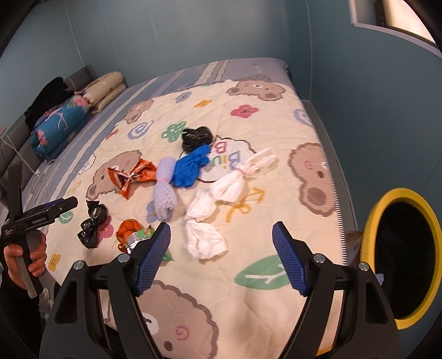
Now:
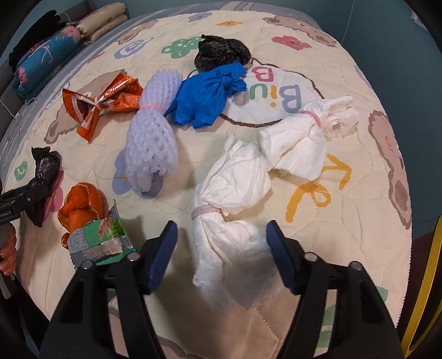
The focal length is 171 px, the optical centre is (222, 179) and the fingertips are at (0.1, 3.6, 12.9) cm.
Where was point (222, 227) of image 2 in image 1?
[195, 224]
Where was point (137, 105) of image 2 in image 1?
[153, 178]
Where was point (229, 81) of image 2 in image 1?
[199, 159]
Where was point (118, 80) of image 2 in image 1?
[140, 162]
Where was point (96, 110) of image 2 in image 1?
[130, 180]
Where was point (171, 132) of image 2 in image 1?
[173, 191]
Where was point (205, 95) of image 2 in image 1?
[187, 170]
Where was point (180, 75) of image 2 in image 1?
[175, 159]
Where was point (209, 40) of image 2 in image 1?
[187, 133]
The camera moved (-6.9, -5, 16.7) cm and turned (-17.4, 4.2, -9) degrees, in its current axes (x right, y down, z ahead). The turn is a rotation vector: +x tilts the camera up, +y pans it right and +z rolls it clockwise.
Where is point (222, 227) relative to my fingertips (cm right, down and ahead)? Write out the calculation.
In image 1: (195, 224)
Lens distortion: small
Corrected for the turn = (195, 224) rotated by (17.4, -4.2, 9) degrees = (180, 166)
Shift in y = 166 − 227 = -61 px
Pixels from centre = 166 − 179 = -13 px
Depth = (focal length × move down − pixels from centre × move ahead) ÷ shift = (171 × (-5) − (-13) × 16.7) ÷ (-61) = (-855 − (-217.1)) ÷ (-61) = -637.9 ÷ (-61) = 10.5 cm
Right of the camera = (x − centre x) × depth ÷ focal length = (222 − 222) × 10.5 ÷ 171 = 0.0 cm
Down from the camera = (y − centre y) × depth ÷ focal length = (227 − 179) × 10.5 ÷ 171 = 2.9 cm
Offset = (right, down, depth) − fingertips = (0.0, 2.9, 10.5) − (0.1, 3.6, 12.9) = (-0.1, -0.7, -2.4) cm
Would closing now pinch that exact spot? maybe
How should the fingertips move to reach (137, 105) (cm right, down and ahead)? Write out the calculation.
In image 1: (153, 178)
Lens distortion: too large to triangulate
Depth by eye ≈ 19.4 cm
Right of the camera ≈ -11.5 cm
Down from the camera ≈ -10.0 cm
Offset = (right, down, depth) − fingertips = (-11.5, -10.0, 19.4) − (0.1, 3.6, 12.9) = (-11.6, -13.6, 6.5) cm
Would closing now pinch that exact spot? no
